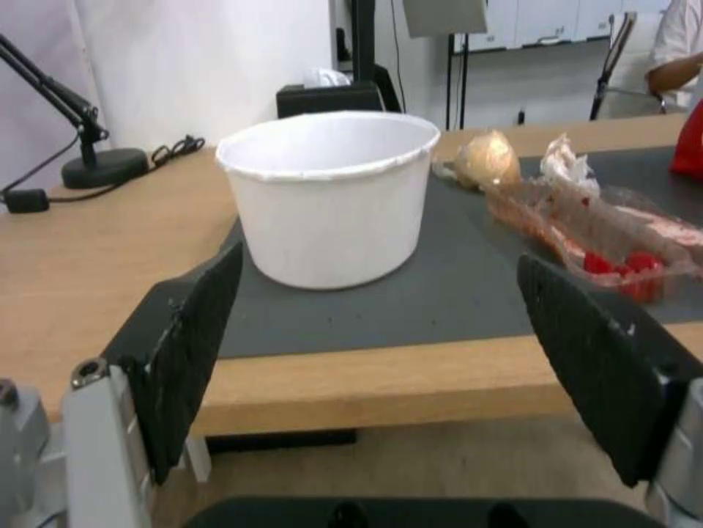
Estimate how far from the lens the surface at (x=335, y=466) is. (Unit: centimetres)
Answer: 108.9 cm
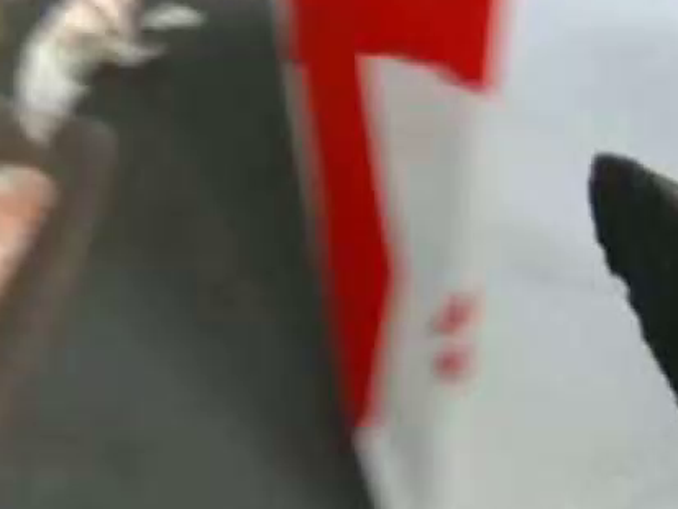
Estimate how far from the lens the surface at (x=409, y=56) is. (Unit: centimetres)
Answer: 21.3 cm
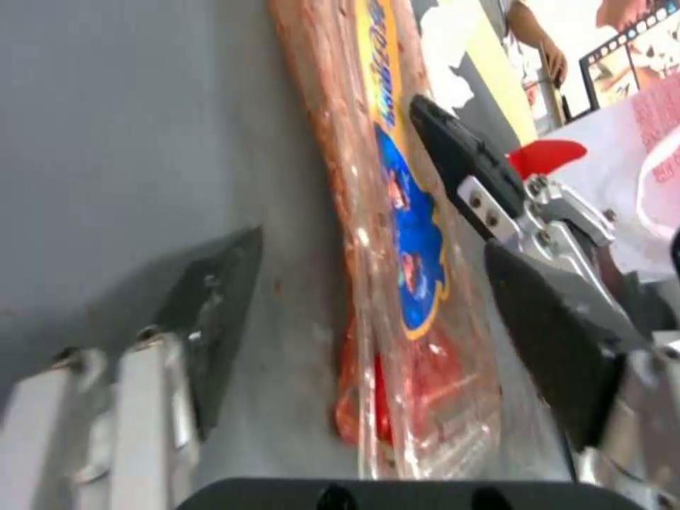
Estimate how far from the lens the surface at (x=580, y=173) is. (Unit: centimetres)
Answer: 35.4 cm
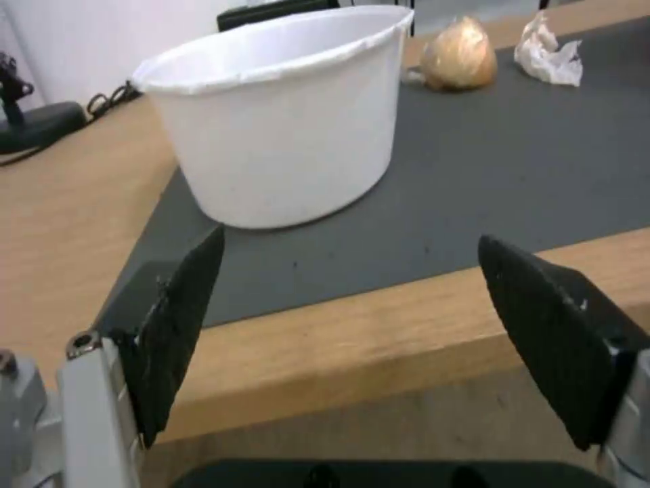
Estimate how far from the lens the surface at (x=535, y=160) is. (Unit: centimetres)
Answer: 26.8 cm
